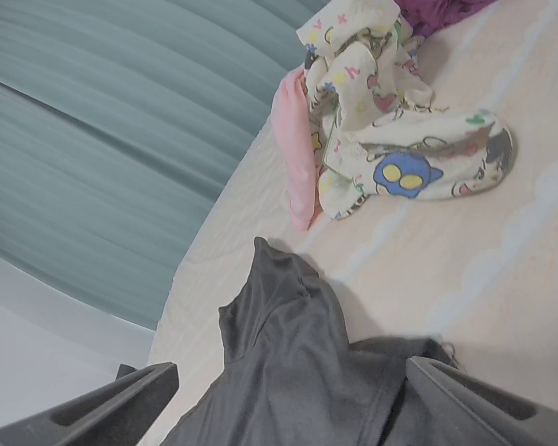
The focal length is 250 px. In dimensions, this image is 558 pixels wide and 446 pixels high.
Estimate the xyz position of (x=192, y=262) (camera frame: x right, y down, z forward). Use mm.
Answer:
(-375, 166, 1042)

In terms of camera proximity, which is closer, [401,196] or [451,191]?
[451,191]

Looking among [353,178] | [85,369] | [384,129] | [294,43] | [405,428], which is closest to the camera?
[405,428]

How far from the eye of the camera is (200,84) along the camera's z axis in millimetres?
1301

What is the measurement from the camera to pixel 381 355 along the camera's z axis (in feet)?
0.35

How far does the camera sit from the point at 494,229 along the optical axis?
10.3cm

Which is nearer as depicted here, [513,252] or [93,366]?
[513,252]

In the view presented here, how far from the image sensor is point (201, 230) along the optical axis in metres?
1.28

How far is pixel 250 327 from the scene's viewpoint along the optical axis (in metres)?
0.27

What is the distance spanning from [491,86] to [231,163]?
152.1 centimetres

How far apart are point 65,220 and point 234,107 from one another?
1.53 metres

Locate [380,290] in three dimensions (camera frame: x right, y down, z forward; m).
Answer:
(0.066, 0.043, 0.152)

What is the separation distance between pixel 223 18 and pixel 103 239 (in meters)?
1.74

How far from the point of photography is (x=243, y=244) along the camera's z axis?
47.0cm

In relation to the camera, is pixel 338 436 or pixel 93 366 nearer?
pixel 338 436

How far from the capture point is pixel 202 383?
33.4 cm

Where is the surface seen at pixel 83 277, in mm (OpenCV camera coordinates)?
(-1755, 462, 1874)

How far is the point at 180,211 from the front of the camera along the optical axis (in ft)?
5.61

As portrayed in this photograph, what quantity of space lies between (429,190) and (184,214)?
1.76 metres

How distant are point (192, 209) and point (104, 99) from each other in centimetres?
91.6

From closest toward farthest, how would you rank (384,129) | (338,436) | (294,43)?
(338,436)
(384,129)
(294,43)

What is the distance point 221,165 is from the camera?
61.55 inches

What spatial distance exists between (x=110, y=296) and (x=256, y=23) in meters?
2.47
